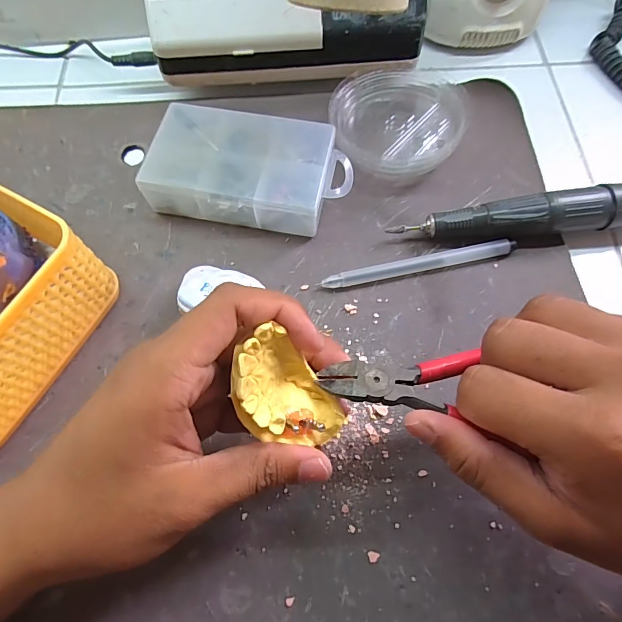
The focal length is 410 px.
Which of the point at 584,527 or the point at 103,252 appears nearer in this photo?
the point at 584,527

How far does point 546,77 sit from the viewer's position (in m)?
0.335

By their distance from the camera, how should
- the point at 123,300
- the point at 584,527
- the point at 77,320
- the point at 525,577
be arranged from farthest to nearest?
1. the point at 123,300
2. the point at 77,320
3. the point at 525,577
4. the point at 584,527

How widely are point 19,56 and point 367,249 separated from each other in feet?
1.125

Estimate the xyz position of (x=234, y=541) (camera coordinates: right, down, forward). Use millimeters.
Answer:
(-39, 118, 212)

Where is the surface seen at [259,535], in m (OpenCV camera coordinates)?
(-0.027, 0.116, 0.213)

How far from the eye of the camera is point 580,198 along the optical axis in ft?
0.840

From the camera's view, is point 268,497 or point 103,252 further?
point 103,252

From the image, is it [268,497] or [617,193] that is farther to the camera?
[617,193]

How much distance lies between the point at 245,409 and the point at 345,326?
0.111 meters

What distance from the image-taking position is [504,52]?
1.139 feet

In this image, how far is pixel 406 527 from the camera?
213mm

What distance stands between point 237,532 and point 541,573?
153 millimetres

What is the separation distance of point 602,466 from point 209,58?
1.070 feet

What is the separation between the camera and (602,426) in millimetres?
126

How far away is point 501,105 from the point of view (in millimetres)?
311

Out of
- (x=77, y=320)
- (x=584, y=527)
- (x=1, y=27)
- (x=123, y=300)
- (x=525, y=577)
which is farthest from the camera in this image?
(x=1, y=27)

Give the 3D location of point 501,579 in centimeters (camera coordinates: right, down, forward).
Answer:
(9.4, 13.3, 20.4)

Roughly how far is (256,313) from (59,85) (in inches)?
12.69

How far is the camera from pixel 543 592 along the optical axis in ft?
0.661

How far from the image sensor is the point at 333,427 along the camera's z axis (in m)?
0.187

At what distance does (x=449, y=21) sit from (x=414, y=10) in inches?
2.43

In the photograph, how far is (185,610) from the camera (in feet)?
0.659
